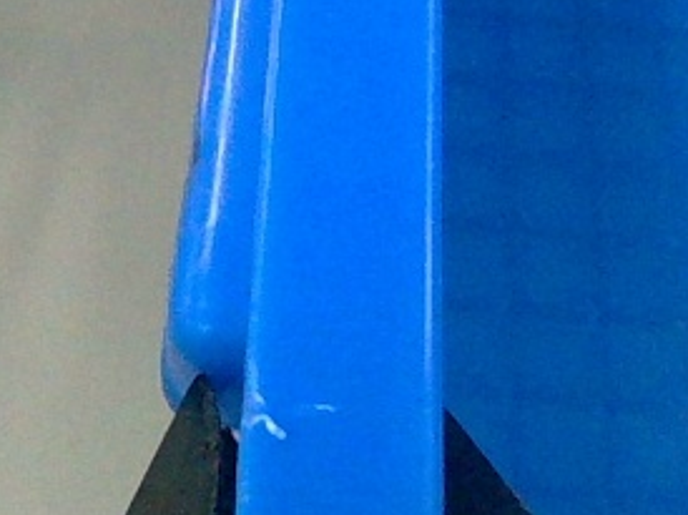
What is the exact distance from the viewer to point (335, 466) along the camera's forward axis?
0.238 ft

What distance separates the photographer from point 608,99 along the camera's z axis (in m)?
0.28

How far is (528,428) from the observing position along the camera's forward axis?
0.809 ft

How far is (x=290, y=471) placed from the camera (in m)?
0.07

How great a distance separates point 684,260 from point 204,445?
8.14 inches

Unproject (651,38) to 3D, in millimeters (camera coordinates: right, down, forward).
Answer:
(83, -60, 287)

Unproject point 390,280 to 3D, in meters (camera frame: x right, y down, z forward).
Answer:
(0.003, 0.002, 0.078)

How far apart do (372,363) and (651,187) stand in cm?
21.3

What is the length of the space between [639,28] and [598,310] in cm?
8.3

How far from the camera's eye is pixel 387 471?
73mm

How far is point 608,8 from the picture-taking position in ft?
0.94

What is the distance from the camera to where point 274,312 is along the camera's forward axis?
0.250 ft

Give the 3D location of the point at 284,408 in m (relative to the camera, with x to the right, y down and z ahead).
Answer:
(-0.004, 0.011, 0.074)

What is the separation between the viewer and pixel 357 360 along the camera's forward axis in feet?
0.25

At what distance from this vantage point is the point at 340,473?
7.2cm
